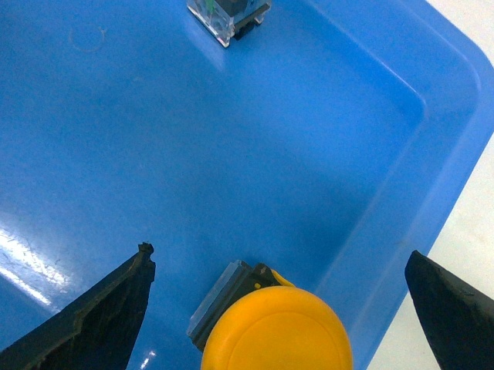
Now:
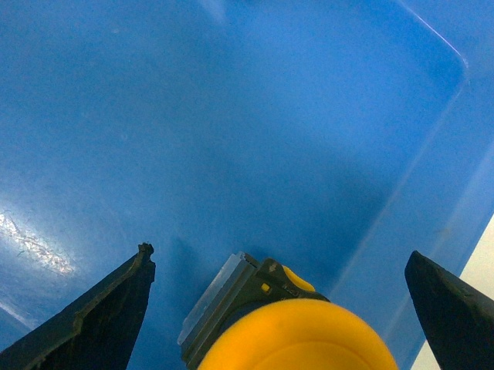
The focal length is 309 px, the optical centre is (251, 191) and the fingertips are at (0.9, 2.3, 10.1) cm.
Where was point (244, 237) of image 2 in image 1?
[242, 247]
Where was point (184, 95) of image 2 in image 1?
[192, 129]
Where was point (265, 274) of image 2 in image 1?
[257, 275]
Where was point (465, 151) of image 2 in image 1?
[423, 175]
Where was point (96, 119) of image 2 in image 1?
[119, 151]
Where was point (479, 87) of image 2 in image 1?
[436, 122]
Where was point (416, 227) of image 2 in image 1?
[382, 238]
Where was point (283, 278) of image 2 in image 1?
[271, 279]
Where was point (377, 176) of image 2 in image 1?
[356, 194]
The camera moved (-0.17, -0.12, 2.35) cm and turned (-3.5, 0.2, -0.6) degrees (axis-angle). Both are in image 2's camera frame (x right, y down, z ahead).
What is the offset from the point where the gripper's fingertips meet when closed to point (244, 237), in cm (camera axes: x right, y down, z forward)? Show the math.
Same point in image 1: (242, 247)
Lens distortion: small
Without the rotation = (242, 247) rotated by (3.5, -0.2, 0.6) degrees = (241, 228)
Parallax in y = 228 - 237 = -9 px, too small to triangulate
Depth by eye ≈ 12.3 cm
Right of the camera = (x - centre x) · depth / focal length = (244 - 251) · 12.3 / 309 = -0.3 cm
Down from the camera = (y - centre y) · depth / focal length = (237 - 191) · 12.3 / 309 = 1.8 cm
From the fingertips = (right, down, depth) - fingertips = (-0.3, 1.8, 12.3) - (0.9, 2.3, 10.1) = (-1.2, -0.5, 2.2) cm
Between the fingers? no
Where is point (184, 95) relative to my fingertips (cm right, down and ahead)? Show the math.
Same point in image 1: (192, 129)
Lens distortion: small, but there's too little parallax to triangulate reliably
Depth by eye ≈ 13.0 cm
Right of the camera = (x - centre x) · depth / focal length = (184 - 251) · 13.0 / 309 = -2.8 cm
Down from the camera = (y - centre y) · depth / focal length = (95 - 191) · 13.0 / 309 = -4.0 cm
From the fingertips = (right, down, depth) - fingertips = (-2.8, -4.0, 13.0) - (0.9, 2.3, 10.1) = (-3.7, -6.3, 2.9) cm
Between the fingers? no
